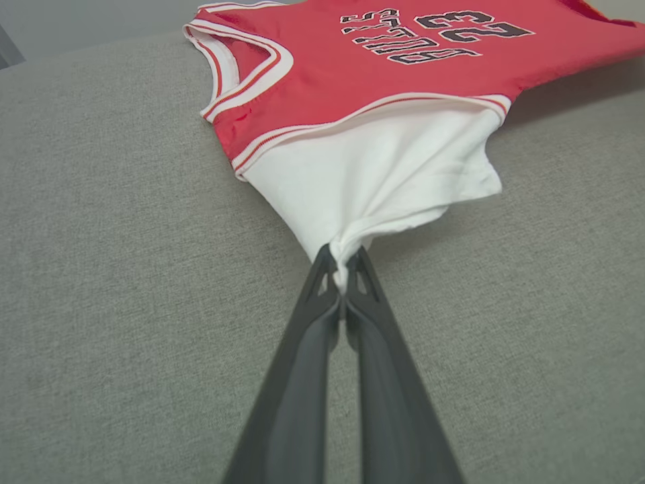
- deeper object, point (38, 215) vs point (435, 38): point (435, 38)
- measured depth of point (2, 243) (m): 0.197
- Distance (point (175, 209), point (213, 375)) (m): 0.103
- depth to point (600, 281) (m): 0.189
